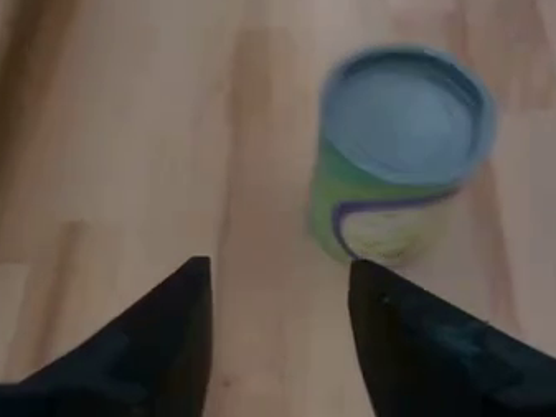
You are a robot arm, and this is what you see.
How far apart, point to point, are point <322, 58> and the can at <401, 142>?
roughly 13.7 centimetres
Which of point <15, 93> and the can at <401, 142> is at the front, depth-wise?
the can at <401, 142>
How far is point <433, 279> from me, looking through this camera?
roughly 26.0 centimetres
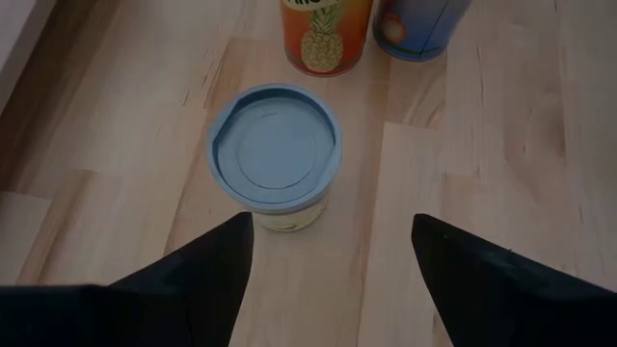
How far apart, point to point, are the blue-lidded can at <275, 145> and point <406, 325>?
roughly 14.5 centimetres
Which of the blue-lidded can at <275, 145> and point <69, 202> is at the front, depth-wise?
the blue-lidded can at <275, 145>
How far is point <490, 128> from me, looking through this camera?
roughly 24.4 centimetres
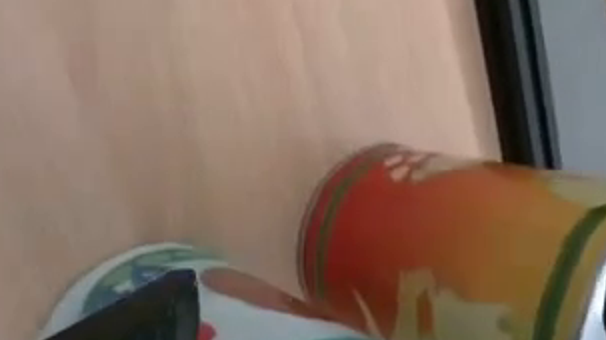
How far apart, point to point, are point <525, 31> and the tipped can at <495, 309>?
roughly 18.6 centimetres
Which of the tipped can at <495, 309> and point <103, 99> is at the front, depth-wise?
the tipped can at <495, 309>
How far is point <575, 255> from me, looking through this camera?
roughly 12.7 centimetres
